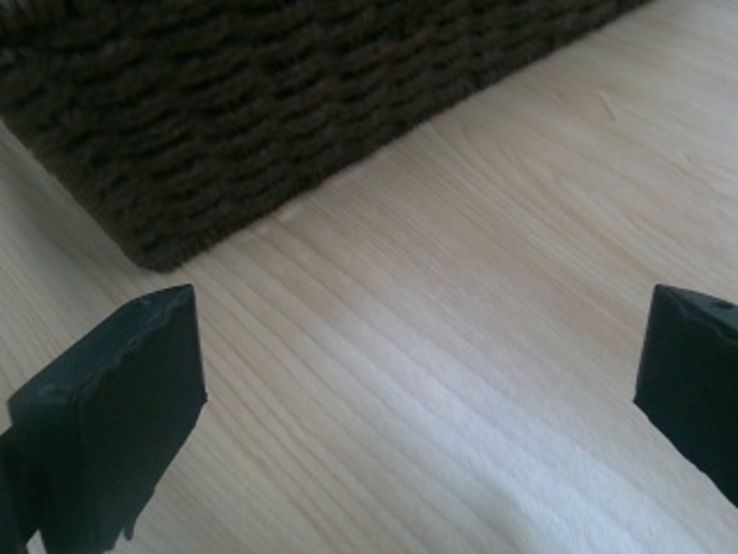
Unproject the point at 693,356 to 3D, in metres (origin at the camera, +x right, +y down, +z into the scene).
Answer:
(0.051, 0.013, 0.078)

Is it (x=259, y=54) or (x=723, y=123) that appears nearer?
(x=259, y=54)

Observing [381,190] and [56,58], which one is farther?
[381,190]

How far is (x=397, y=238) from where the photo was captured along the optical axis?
0.220 meters

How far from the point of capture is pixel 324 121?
0.678 feet

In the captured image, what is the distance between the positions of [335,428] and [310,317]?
0.151 feet

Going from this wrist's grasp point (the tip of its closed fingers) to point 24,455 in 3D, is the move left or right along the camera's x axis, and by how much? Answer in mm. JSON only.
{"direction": "left", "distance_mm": 51}

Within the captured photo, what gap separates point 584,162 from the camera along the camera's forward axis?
0.233 m

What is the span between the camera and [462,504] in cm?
16.2

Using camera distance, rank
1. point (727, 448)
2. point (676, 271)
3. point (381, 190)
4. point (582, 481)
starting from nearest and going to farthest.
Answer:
point (727, 448) < point (582, 481) < point (676, 271) < point (381, 190)

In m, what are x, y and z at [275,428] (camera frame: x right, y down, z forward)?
(-0.033, 0.054, 0.181)

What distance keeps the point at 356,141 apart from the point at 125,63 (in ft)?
0.346

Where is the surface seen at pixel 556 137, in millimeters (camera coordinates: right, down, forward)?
(92, -68, 243)

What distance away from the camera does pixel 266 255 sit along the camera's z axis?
221 millimetres

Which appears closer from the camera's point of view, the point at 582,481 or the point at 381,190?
the point at 582,481

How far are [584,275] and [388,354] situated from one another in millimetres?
86

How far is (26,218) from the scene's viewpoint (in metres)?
0.246

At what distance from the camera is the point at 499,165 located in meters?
0.237

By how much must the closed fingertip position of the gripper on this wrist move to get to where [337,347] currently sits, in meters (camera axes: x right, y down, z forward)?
(-0.022, 0.021, 0.083)

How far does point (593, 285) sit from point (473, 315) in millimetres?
50

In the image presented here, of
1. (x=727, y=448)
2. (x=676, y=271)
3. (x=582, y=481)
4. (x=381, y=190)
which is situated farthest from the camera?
(x=381, y=190)

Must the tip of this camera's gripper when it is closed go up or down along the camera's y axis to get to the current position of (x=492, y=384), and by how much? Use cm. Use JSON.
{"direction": "down", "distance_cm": 3.3}

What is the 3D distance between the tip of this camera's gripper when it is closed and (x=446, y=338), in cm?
8.5

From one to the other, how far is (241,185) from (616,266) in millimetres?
157

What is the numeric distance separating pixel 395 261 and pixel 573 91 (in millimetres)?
139

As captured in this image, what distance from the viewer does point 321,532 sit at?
0.161 m

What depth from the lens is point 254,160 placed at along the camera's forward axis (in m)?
0.201
